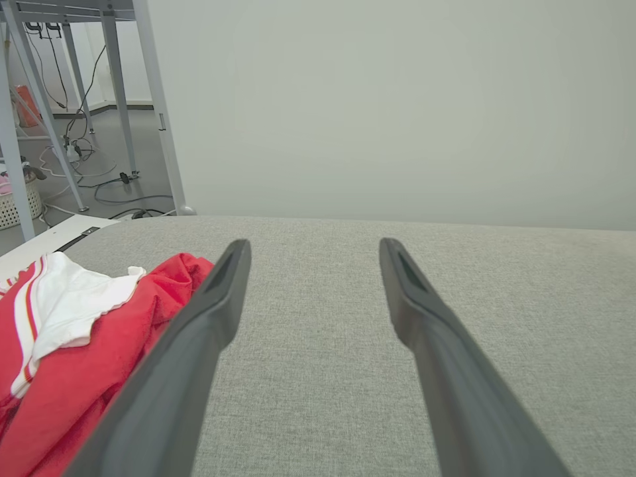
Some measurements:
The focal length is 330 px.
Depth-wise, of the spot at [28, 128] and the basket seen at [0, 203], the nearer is the basket seen at [0, 203].
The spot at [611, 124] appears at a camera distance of 0.571 m.
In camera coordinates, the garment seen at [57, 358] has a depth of 0.201 m.
